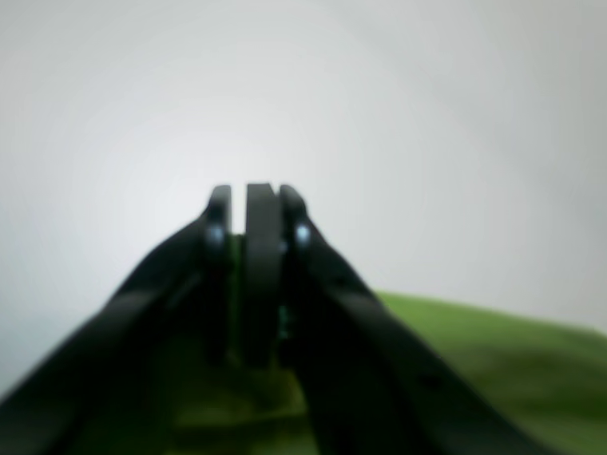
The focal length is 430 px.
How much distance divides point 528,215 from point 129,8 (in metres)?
0.23

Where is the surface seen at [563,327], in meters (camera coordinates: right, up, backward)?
(0.117, -0.046, -0.213)

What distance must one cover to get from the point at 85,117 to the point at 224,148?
0.07 metres

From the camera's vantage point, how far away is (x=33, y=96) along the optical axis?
19.4 cm

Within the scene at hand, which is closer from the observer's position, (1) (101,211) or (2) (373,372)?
(2) (373,372)

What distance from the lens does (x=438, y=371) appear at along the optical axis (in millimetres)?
68

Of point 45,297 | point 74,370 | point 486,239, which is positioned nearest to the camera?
point 74,370

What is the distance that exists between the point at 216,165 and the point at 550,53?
21.7 centimetres

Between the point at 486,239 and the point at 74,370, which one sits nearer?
the point at 74,370

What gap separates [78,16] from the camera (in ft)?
0.71

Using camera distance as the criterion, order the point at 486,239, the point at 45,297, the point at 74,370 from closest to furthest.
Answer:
1. the point at 74,370
2. the point at 45,297
3. the point at 486,239

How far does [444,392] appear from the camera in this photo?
64 millimetres

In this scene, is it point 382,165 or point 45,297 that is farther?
point 382,165

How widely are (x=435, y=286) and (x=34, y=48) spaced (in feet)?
0.74

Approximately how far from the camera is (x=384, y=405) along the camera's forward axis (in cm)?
6.5

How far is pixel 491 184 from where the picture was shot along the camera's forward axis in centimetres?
23.5

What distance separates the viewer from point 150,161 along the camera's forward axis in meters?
0.20

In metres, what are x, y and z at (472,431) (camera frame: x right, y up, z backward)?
(0.021, -0.026, -0.057)

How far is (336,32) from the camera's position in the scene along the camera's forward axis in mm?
251

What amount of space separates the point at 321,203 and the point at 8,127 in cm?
15.0

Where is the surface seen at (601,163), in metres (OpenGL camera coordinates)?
(0.160, 0.035, -0.259)

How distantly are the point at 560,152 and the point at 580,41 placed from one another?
3.51 inches

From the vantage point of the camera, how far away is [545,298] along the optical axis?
0.22 m
